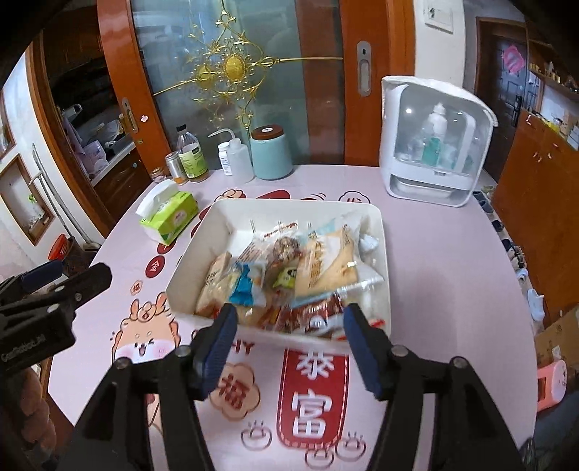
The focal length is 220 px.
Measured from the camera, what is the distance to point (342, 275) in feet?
0.930

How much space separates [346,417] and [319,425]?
3.9 centimetres

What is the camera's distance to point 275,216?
1.401ft

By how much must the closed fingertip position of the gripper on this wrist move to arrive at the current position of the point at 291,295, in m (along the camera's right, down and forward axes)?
(0.000, 0.032, 0.197)

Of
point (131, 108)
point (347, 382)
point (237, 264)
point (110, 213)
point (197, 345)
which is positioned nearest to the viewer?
point (197, 345)

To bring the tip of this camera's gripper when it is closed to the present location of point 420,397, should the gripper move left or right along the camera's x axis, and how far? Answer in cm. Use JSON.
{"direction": "right", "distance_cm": 4.4}

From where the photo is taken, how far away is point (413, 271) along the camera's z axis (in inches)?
14.55

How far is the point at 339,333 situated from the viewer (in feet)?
0.850

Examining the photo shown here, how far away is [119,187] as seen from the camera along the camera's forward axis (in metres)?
1.183

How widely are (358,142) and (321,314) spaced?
52.8cm

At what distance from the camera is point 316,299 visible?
0.294 m

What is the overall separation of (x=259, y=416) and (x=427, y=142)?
1.989 ft

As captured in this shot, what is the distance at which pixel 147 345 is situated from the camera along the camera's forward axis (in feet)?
1.051

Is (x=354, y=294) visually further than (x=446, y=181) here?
No

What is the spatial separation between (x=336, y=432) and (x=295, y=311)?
0.188m

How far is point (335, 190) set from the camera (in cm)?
54.4

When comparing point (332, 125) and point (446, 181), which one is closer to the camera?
point (446, 181)

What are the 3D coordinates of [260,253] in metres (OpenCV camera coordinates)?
(-0.050, 0.007, 0.378)

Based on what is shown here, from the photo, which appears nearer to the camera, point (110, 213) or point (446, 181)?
point (446, 181)

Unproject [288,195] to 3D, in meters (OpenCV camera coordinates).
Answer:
(-0.003, -0.134, 0.545)

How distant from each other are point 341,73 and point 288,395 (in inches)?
27.93

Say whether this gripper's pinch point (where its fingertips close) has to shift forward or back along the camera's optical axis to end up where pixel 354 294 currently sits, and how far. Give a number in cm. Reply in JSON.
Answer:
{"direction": "forward", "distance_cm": 15.7}

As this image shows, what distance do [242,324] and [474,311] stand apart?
40.9 cm

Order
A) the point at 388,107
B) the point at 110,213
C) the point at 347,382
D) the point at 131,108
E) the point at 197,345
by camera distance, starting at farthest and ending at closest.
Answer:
the point at 110,213
the point at 131,108
the point at 388,107
the point at 347,382
the point at 197,345

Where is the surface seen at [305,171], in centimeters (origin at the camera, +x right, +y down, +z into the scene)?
(4.6, -22.4, 61.2)

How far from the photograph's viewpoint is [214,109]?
0.565m

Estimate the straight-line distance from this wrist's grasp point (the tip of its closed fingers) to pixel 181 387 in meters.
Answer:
0.080
